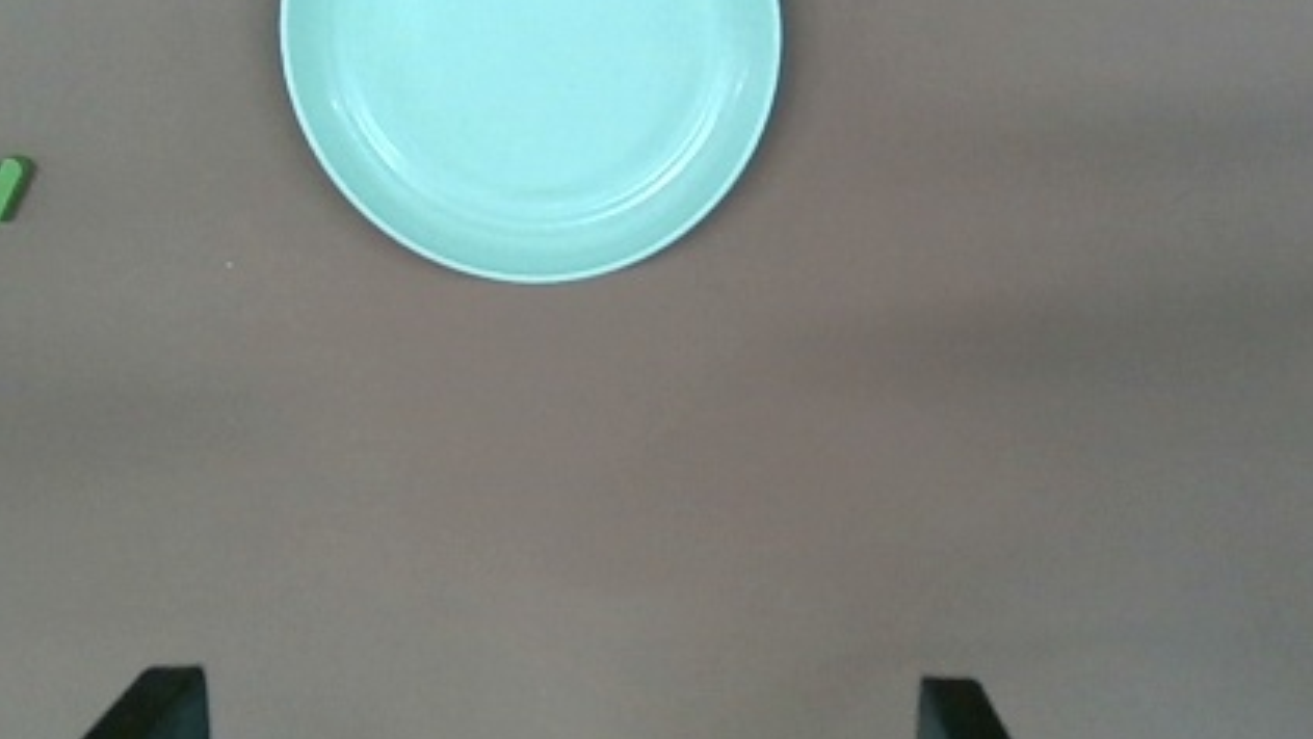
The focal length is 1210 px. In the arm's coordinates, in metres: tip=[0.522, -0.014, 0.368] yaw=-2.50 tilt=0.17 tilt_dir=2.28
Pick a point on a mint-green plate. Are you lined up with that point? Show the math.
Mint-green plate: pixel (531, 32)
Spot straight below the gripper: (607, 165)
Gap right in the image ≈ -0.030 m
Gap up in the image ≈ 0.056 m
Image right, in the arm's axes = (cos(yaw), sin(yaw)) = (cos(-2.50), sin(-2.50)) = (-0.801, -0.598)
Image up, in the arm's axes = (-sin(yaw), cos(yaw)) = (0.598, -0.801)
Move = gap right · image right + gap up · image up = -0.030 · (-0.801, -0.598) + 0.056 · (0.598, -0.801) = (0.058, -0.027) m
New position = tip + move = (0.522, -0.014) + (0.058, -0.027) = (0.580, -0.041) m
Distance to move = √(0.058² + (-0.027)²) = 0.064 m
Lined up (within 0.02 m)? 0.064 ≥ 0.02, so no
